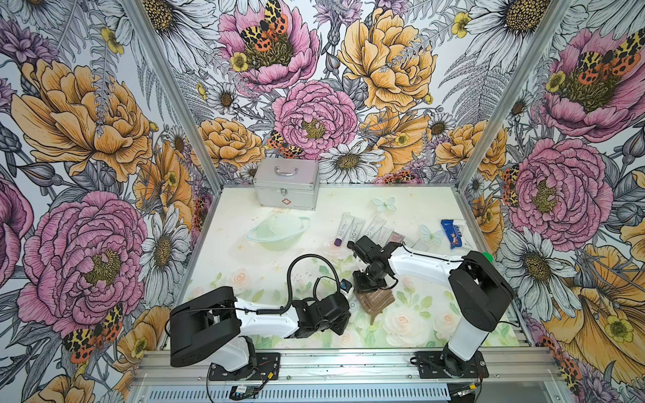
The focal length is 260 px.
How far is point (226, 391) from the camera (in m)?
0.722
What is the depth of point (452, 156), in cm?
115.4
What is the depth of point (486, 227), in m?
1.087
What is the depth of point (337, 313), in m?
0.653
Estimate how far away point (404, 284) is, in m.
0.918
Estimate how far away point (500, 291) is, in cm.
49.6
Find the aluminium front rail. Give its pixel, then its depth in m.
(317, 376), 0.743 m
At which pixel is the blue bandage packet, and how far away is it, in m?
(452, 231), 1.030 m
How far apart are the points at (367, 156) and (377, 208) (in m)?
0.237
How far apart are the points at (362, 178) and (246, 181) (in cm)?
57.7
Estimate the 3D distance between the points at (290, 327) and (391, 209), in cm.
74.2
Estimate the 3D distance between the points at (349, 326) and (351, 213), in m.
0.475
